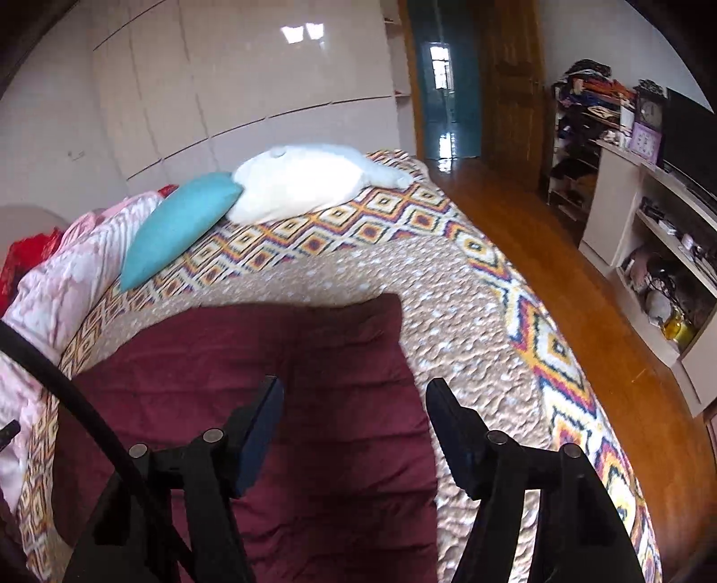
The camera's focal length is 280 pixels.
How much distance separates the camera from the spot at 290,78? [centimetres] approximately 119.8cm
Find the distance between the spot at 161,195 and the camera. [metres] approximately 0.857m
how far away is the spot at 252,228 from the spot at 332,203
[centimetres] approximately 21.8cm
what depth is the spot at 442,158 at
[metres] approximately 2.498m
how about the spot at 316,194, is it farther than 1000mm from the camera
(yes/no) no
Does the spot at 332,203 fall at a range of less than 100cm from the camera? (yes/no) yes
